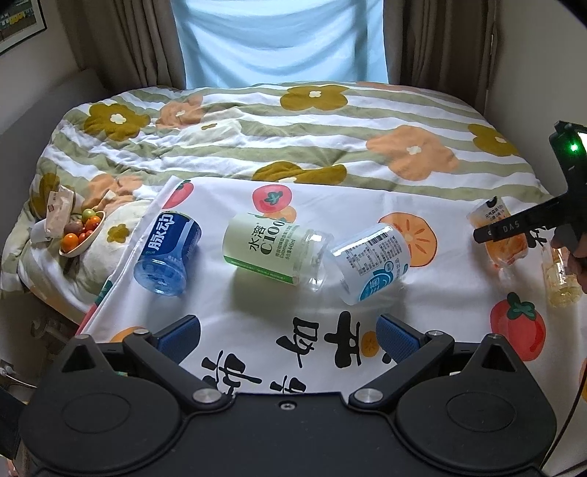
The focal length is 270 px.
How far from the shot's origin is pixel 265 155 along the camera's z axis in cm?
77.3

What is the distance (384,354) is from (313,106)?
35.87 inches

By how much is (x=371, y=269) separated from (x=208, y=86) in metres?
1.585

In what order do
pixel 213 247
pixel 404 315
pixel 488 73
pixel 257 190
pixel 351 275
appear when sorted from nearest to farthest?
pixel 351 275 < pixel 404 315 < pixel 213 247 < pixel 257 190 < pixel 488 73

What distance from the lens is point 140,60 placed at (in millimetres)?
1031

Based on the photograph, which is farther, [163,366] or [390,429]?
[163,366]

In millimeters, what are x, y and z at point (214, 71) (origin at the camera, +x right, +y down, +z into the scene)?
(-421, -1049, 1273)

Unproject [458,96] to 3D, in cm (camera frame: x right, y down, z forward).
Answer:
(88.7, -82.2, 103.8)

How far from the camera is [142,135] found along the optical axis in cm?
93.5

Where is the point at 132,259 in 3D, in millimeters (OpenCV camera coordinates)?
(-212, 7, 333)

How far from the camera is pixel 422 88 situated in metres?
1.014

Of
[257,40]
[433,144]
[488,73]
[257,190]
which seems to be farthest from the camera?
[257,40]

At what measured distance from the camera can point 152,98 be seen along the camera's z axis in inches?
43.71

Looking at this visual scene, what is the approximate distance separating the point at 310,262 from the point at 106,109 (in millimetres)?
1241

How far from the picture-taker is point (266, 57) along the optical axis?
3.916ft

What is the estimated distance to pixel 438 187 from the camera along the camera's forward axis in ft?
2.032

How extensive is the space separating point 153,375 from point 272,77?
157.9 centimetres

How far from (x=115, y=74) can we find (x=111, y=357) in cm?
170.5

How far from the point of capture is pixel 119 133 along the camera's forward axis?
0.891 meters

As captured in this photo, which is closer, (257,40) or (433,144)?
(433,144)

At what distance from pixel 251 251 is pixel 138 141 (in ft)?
3.174

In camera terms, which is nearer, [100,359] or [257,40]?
[100,359]

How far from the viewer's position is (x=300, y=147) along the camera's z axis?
2.525ft
